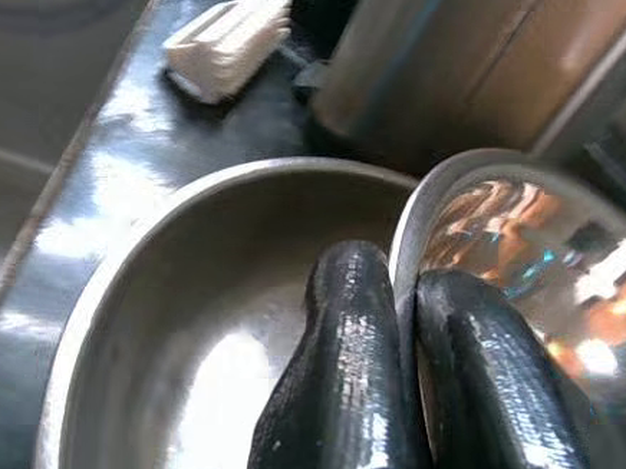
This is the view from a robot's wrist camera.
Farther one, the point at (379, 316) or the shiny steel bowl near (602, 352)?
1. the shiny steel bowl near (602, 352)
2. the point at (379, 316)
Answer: 1. the shiny steel bowl near (602, 352)
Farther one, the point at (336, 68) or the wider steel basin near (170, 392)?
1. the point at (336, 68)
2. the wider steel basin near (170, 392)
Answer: 1. the point at (336, 68)
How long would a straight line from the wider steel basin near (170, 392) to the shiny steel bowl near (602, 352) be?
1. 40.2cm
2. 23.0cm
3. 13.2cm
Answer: 3. 13.2cm
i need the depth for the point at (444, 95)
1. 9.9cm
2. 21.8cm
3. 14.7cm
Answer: 2. 21.8cm
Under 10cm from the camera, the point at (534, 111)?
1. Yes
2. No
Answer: 2. No
